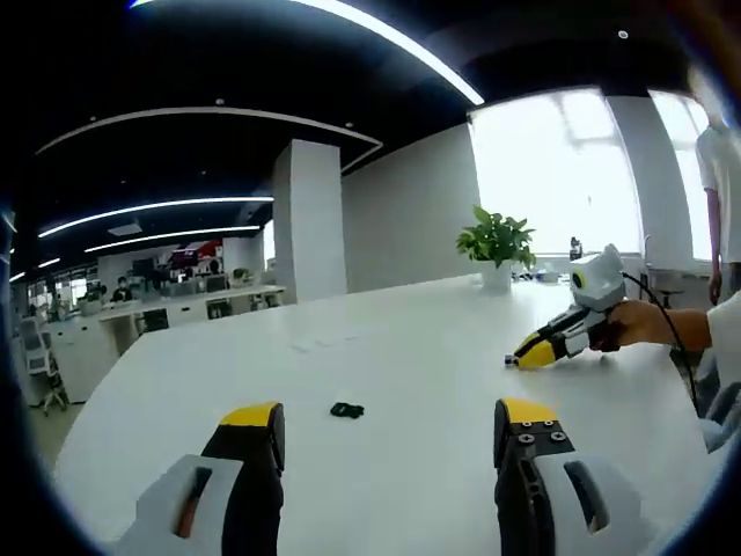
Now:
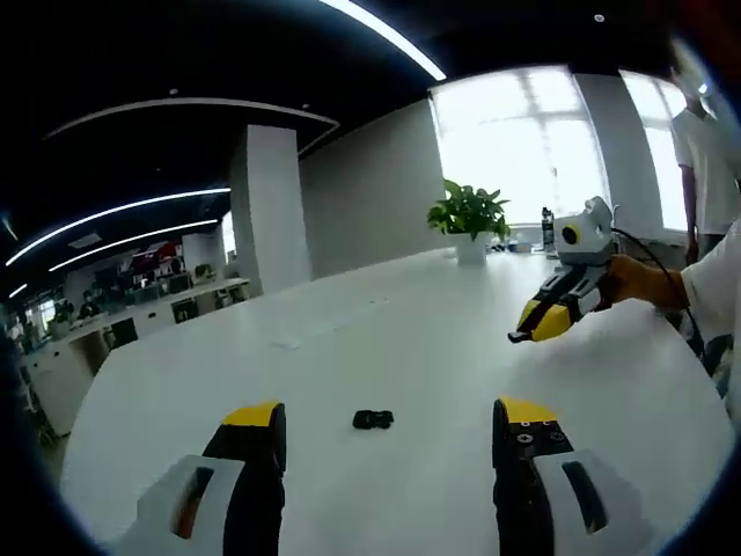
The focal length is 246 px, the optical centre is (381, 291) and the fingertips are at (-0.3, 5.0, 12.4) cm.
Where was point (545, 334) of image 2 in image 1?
[531, 364]
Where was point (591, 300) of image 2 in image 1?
[580, 342]
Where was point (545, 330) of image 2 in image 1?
[530, 361]
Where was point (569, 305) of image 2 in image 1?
[554, 343]
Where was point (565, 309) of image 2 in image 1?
[550, 346]
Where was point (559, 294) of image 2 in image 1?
[555, 332]
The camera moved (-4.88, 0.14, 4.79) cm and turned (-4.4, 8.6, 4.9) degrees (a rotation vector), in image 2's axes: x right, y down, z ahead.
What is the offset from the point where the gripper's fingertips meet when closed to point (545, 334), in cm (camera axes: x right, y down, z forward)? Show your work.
Same point in image 1: (531, 364)
Lens distortion: too large to triangulate
Estimated depth ≈ 20.6 cm
Right of the camera ≈ 16.6 cm
Down from the camera ≈ 4.3 cm
From the fingertips = (right, down, depth) - fingertips = (16.6, 4.3, 20.6) - (-0.3, 5.0, 12.4) = (16.9, -0.7, 8.2) cm
Between the fingers? no
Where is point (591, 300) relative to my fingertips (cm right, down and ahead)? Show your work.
Same point in image 1: (580, 342)
Lens distortion: too large to triangulate
Estimated depth ≈ 19.0 cm
Right of the camera ≈ 22.2 cm
Down from the camera ≈ 0.9 cm
From the fingertips = (right, down, depth) - fingertips = (22.2, 0.9, 19.0) - (-0.3, 5.0, 12.4) = (22.5, -4.1, 6.6) cm
Between the fingers? no
